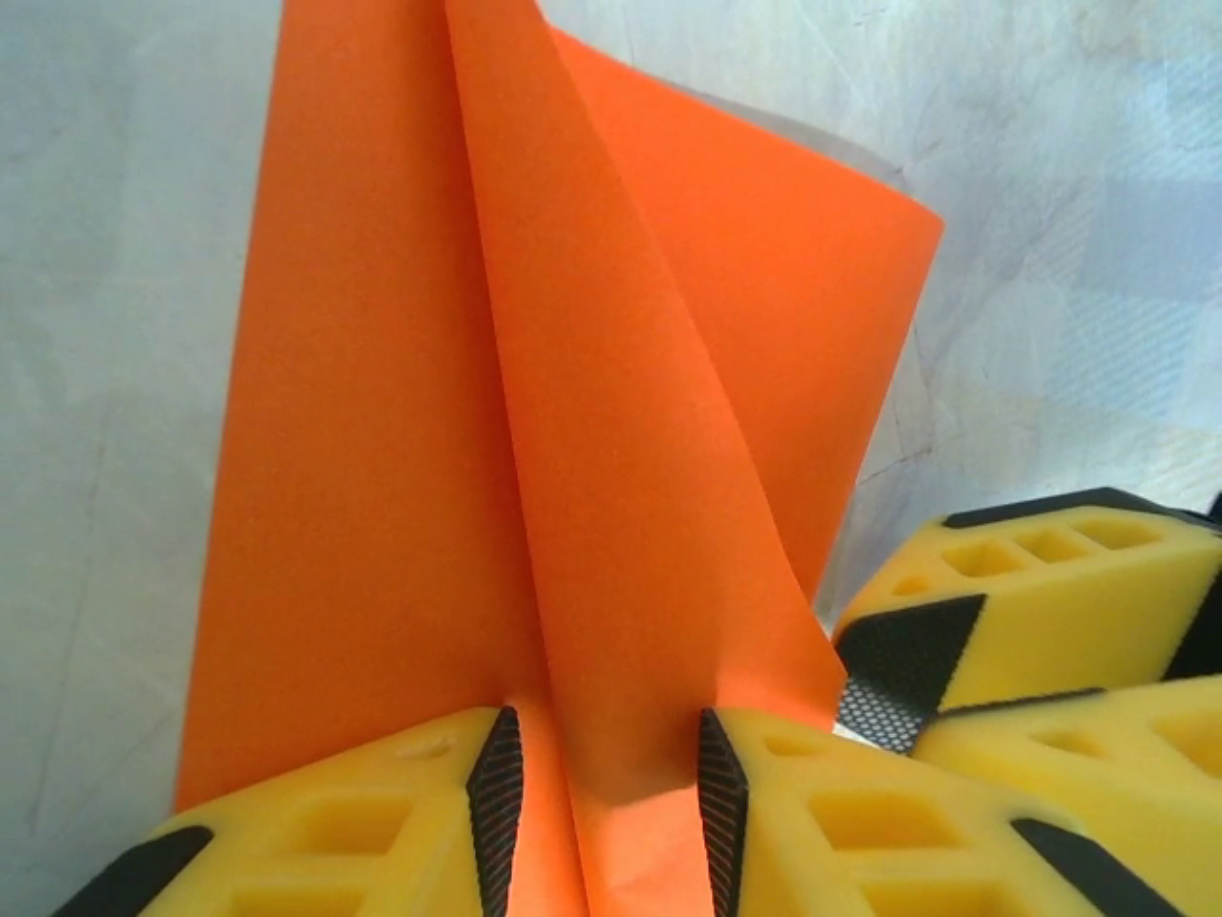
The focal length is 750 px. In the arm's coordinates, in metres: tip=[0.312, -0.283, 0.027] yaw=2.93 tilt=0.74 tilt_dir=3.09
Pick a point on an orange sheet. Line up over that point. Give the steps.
Orange sheet: at (569, 329)
Spot straight below the gripper: (606, 744)
Error right in the image ≈ -0.005 m
Error up in the image ≈ 0.052 m
Image right, in the arm's axes = (cos(yaw), sin(yaw)) = (cos(2.93), sin(2.93)) = (-0.978, 0.210)
Image up, in the arm's axes = (-sin(yaw), cos(yaw)) = (-0.210, -0.978)
Move = error right * image right + error up * image up = -0.005 * (-0.978, 0.210) + 0.052 * (-0.210, -0.978) = (-0.006, -0.052) m
Target = tip + move = (0.312, -0.283) + (-0.006, -0.052) = (0.306, -0.335) m
Length of the move = sqrt((-0.006)^2 + (-0.052)^2) = 0.052 m
Lined up already (within 0.02 m)? 0.052 >= 0.02, so no
